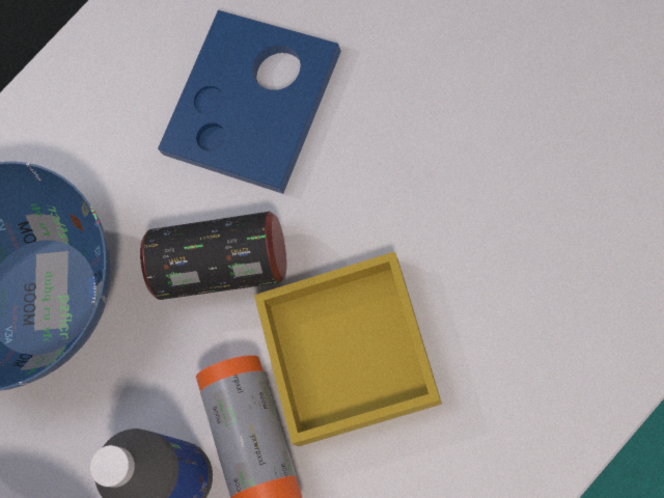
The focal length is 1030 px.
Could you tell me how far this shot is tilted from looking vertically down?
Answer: 18 deg
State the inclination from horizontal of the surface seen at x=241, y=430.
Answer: 4 deg
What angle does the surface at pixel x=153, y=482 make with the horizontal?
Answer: 59 deg
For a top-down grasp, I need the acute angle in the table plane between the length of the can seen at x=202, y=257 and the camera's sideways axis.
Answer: 6 deg
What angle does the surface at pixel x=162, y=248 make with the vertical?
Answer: 83 deg
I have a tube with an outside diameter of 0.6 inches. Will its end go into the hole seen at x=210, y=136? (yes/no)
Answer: Yes
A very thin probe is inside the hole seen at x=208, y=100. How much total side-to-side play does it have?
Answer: 1.2 inches
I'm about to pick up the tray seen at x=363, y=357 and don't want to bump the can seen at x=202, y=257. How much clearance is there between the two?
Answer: 0.2 inches
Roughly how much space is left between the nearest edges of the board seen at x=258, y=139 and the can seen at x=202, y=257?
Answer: 1.2 inches
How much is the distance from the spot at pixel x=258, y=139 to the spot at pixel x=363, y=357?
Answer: 9.1 inches
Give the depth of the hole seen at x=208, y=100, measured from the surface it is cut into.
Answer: 0.2 inches
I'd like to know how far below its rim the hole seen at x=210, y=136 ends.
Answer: 0.4 inches
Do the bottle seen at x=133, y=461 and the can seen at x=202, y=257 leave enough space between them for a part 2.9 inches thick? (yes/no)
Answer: Yes
